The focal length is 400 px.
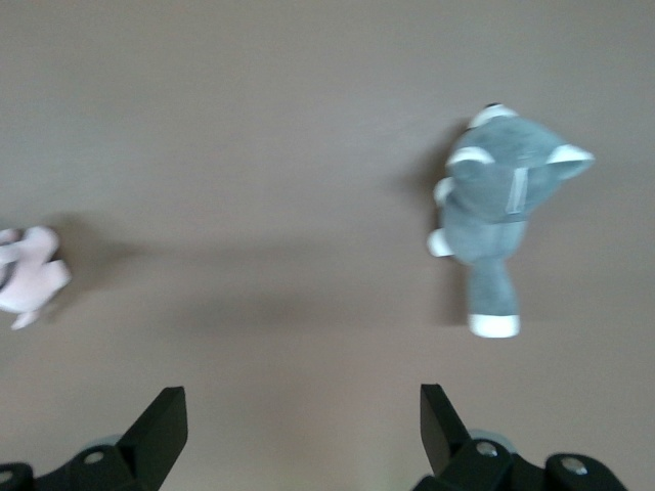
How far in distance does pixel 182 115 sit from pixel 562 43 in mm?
518

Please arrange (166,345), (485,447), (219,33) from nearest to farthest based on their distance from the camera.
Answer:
1. (485,447)
2. (219,33)
3. (166,345)

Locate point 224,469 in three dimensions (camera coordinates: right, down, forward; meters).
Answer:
(-0.169, 0.357, 0.631)

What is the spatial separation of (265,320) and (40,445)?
433 millimetres

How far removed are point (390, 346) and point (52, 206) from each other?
1.767ft

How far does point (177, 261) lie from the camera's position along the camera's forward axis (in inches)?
22.86

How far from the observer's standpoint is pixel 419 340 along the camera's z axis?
586 millimetres

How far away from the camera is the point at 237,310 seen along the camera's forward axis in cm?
59.0

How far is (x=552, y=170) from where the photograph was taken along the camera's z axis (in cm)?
39.9

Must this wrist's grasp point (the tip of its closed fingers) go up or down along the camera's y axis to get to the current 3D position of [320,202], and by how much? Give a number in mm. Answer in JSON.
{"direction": "up", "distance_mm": 123}

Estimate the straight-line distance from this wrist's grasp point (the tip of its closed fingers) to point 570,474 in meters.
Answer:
0.099

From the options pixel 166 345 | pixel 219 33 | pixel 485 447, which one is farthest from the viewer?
pixel 166 345

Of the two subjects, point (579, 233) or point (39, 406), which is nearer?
point (579, 233)

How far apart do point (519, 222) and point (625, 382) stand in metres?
0.343

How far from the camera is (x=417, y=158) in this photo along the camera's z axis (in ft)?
1.788

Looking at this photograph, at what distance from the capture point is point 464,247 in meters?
0.494

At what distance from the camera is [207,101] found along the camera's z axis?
544 millimetres

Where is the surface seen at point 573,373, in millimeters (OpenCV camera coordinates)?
(363, 189, 584)

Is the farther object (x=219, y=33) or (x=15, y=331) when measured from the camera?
(x=15, y=331)

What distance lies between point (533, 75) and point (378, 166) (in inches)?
9.34

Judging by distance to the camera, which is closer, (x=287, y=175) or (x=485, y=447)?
(x=485, y=447)

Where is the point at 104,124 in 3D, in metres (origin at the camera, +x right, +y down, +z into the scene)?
(-0.318, -0.174, 0.554)

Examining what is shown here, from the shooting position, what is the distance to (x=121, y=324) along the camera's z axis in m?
0.599

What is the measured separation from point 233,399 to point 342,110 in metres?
0.460

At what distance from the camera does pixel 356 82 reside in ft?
1.747

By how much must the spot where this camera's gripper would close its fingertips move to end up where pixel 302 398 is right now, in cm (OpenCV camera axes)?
(-3.2, 17.3, 44.4)

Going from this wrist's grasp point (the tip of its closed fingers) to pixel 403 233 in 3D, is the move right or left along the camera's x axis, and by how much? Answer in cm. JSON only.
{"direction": "right", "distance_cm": 11.5}
